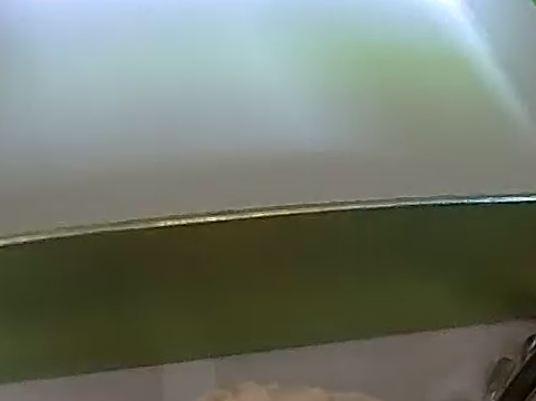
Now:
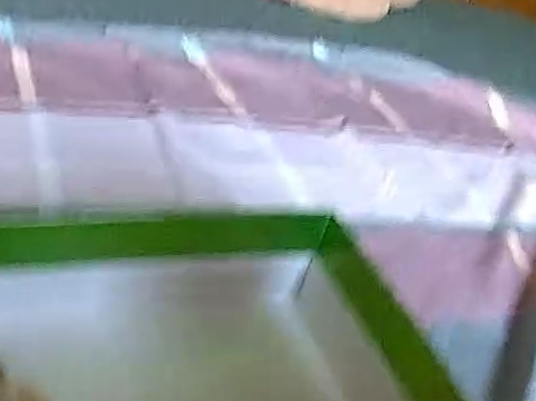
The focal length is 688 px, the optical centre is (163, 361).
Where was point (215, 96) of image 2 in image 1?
out of view
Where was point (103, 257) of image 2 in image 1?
out of view
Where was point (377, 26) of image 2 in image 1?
out of view
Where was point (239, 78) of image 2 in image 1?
out of view
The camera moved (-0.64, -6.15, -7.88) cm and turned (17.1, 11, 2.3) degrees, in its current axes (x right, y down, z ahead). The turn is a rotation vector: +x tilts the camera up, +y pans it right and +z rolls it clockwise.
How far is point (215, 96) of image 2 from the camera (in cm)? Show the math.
Same point in image 1: out of view, so can't triangulate
Depth by eye ≈ 65.1 cm
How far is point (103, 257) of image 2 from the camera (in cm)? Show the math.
Same point in image 1: out of view, so can't triangulate
Depth by eye ≈ 38.1 cm
